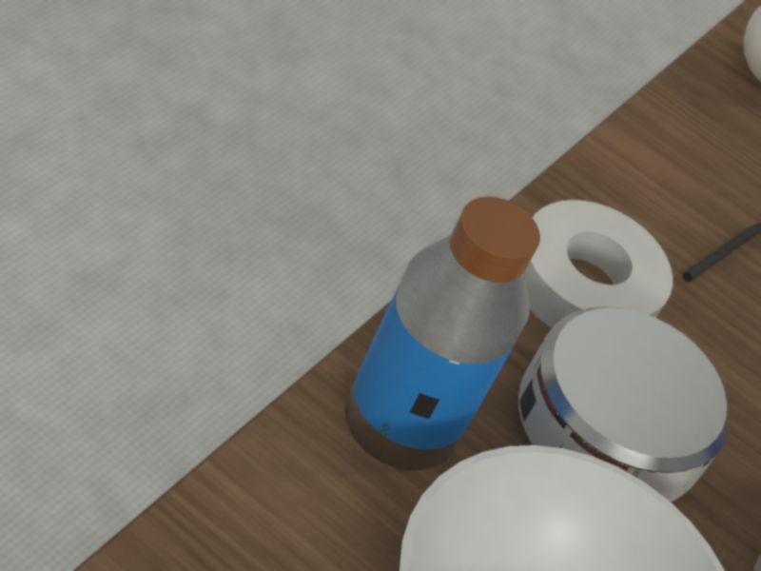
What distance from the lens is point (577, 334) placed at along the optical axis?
0.663 meters

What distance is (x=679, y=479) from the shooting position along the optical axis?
642 millimetres

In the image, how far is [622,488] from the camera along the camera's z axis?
1.988 feet

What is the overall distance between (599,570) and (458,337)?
0.373 ft

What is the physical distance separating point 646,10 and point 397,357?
1920 mm

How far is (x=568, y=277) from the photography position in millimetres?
708

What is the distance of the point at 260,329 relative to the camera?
1.784m

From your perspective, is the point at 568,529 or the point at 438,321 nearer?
the point at 438,321

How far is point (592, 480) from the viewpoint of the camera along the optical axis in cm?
60.8

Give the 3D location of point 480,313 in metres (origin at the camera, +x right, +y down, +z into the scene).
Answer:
(0.036, 0.010, 0.573)

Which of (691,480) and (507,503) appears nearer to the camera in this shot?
(507,503)

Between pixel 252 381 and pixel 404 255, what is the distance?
0.293 metres

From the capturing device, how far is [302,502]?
0.611m

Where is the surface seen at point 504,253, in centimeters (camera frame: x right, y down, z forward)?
(4.4, -1.1, 55.9)

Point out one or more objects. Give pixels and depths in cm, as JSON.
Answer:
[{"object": "bottle", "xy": [444, 337], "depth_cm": 57.7}]

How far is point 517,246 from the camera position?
1.849 feet

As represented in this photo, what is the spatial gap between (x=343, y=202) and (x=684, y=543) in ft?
4.536

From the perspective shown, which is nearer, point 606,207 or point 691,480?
point 691,480
